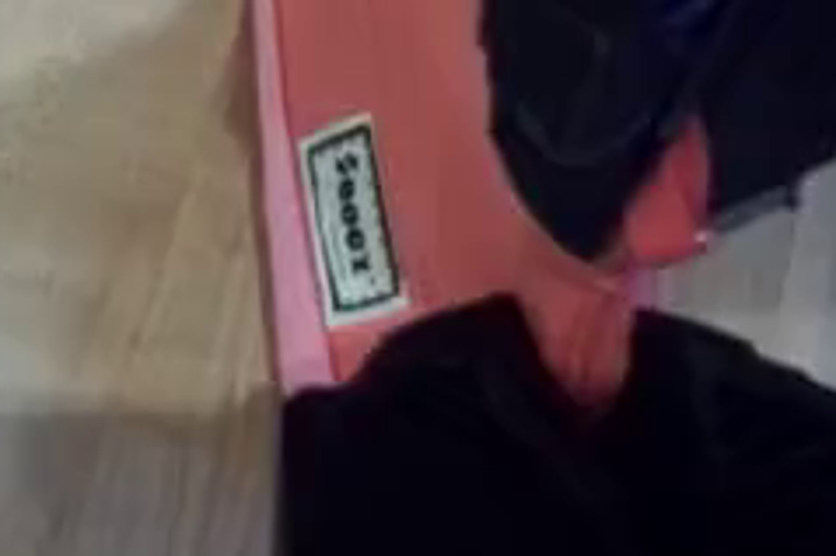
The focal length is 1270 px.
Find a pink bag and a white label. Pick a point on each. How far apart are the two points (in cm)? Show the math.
Pink bag: pixel (362, 54), depth: about 20.9 cm
White label: pixel (344, 218), depth: about 21.1 cm
Offset across the image: about 2.7 cm
Depth offset = 21.1 - 20.9 = 0.2 cm
Total distance = sqrt(offset across the image^2 + depth offset^2) = sqrt(2.7^2 + 0.2^2) = 2.7 cm
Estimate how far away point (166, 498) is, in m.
0.26
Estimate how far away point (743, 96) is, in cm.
15.2
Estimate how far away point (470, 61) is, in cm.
19.2
